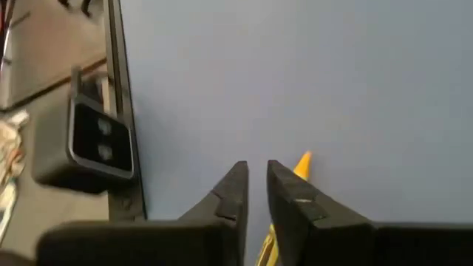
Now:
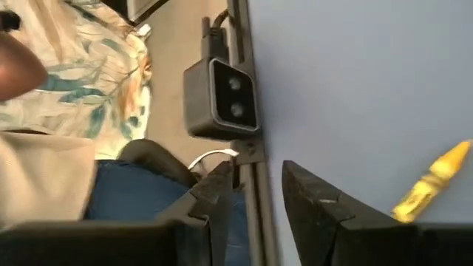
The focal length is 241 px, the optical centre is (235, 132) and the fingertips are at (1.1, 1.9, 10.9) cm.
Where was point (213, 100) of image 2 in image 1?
[71, 136]
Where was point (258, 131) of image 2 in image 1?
[134, 180]
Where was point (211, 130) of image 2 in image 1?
[67, 172]
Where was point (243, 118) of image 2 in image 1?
[114, 162]
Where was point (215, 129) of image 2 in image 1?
[74, 171]
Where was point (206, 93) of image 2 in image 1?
[63, 128]
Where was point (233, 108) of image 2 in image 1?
[100, 149]
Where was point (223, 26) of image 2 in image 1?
[99, 83]
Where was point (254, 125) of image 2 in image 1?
[129, 170]
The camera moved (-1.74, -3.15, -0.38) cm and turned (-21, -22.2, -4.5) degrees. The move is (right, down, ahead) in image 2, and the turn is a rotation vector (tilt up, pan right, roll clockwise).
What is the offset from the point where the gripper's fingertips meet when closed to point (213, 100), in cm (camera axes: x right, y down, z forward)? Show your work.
In image 1: (71, 136)
Lens distortion: small
Corrected for the turn = (71, 136) rotated by (21, 22.2, 4.5) degrees = (182, 41)
Shift in y = 41 - 100 = -59 px
Pixels from centre = 41 - 132 = -91 px
Depth = (focal length · move down - pixels from centre · move ahead) / shift = (241 · (-3.15) - (-91) · (-0.38)) / (-59) = (-759.15 - 34.58) / (-59) = -793.73 / (-59) = 13.5 cm
Right of the camera = (x - centre x) · depth / focal length = (213 - 235) · 13.5 / 241 = -1.2 cm
Down from the camera = (y - centre y) · depth / focal length = (100 - 132) · 13.5 / 241 = -1.8 cm
Offset = (right, down, depth) - fingertips = (-1.2, -1.8, 13.5) - (1.1, 1.9, 10.9) = (-2.3, -3.7, 2.6) cm
Would the fingertips close on that exact spot? no
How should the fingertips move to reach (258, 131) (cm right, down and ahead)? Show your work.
In image 1: (134, 180)
Lens distortion: small
Corrected for the turn = (134, 180) rotated by (21, 22.2, 4.5) degrees = (234, 85)
Shift in y = 85 - 131 = -46 px
Pixels from centre = 85 - 132 = -47 px
Depth = (focal length · move down - pixels from centre · move ahead) / shift = (241 · (-3.15) - (-47) · (-0.38)) / (-46) = (-759.15 - 17.86) / (-46) = -777.01 / (-46) = 16.9 cm
Right of the camera = (x - centre x) · depth / focal length = (258 - 235) · 16.9 / 241 = 1.6 cm
Down from the camera = (y - centre y) · depth / focal length = (131 - 132) · 16.9 / 241 = -0.1 cm
Offset = (right, down, depth) - fingertips = (1.6, -0.1, 16.9) - (1.1, 1.9, 10.9) = (0.5, -2.0, 6.0) cm
Would the fingertips close on that exact spot? no
